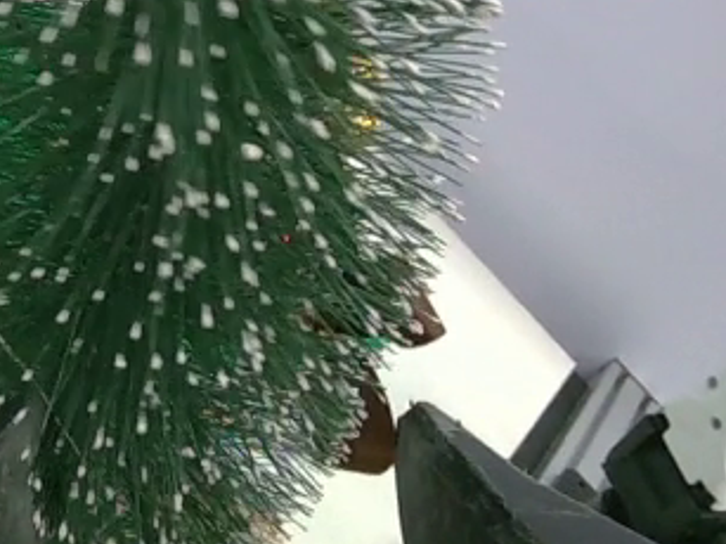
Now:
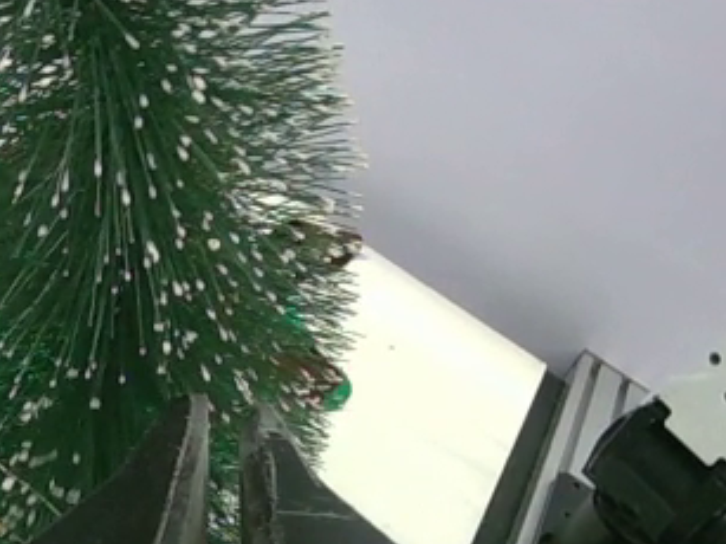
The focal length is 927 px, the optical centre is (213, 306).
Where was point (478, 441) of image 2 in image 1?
[496, 419]
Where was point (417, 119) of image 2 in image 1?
[510, 89]
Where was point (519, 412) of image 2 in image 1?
[539, 405]
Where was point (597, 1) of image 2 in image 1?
out of view
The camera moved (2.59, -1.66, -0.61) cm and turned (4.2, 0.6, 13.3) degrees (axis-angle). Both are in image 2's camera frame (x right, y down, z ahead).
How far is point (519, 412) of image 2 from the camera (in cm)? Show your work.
Match in image 1: (539, 405)
Lens distortion: small
Without the rotation = (539, 405) rotated by (-4.2, -0.6, -13.3) degrees = (553, 396)
Shift in x = 553 − 519 = 34 px
Pixels from centre = 553 − 213 = 340 px
Depth = (focal length × move right − pixels from centre × move ahead) / shift = (927 × 2.59 − 340 × (-0.61)) / 34 = (2400.93 − (-207.4)) / 34 = 2608.33 / 34 = 76.7 cm
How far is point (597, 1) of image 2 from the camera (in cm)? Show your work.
Match in image 1: out of view, so can't triangulate
Depth ≈ 74.5 cm
